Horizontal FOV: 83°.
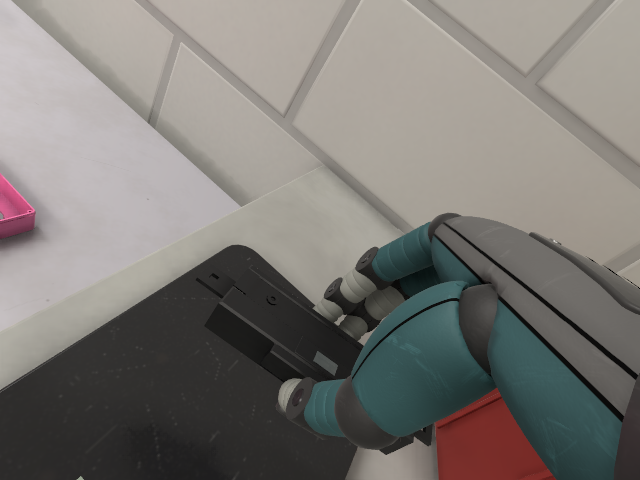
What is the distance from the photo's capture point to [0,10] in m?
0.610

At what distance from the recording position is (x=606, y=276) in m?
0.064

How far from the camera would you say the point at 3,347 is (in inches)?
7.47

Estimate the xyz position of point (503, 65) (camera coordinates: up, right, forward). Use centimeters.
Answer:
(19.5, 20.5, 40.0)

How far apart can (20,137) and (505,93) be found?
1.968 feet

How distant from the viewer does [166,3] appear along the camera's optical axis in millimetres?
548

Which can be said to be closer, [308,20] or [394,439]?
[394,439]

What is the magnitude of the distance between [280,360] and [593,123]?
17.03 inches

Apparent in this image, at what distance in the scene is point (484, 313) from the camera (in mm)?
71

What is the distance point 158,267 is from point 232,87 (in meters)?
0.385

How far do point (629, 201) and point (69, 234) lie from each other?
631mm

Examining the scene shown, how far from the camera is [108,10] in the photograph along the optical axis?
60.1cm

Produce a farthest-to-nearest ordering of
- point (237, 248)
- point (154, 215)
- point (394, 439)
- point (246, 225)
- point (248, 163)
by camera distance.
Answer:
point (248, 163)
point (154, 215)
point (246, 225)
point (237, 248)
point (394, 439)

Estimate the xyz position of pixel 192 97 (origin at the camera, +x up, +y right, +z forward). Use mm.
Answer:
(237, -212, 597)

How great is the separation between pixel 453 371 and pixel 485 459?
233mm

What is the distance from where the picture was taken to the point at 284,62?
0.505m

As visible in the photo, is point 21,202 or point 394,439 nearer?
point 394,439

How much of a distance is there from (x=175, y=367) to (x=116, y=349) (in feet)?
0.110

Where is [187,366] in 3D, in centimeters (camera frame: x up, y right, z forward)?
(-7.6, -8.0, 21.5)

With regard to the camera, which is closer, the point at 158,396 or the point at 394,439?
the point at 394,439

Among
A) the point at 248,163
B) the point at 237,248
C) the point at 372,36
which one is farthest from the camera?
the point at 248,163

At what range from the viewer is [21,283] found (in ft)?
1.146

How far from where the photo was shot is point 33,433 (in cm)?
16.0
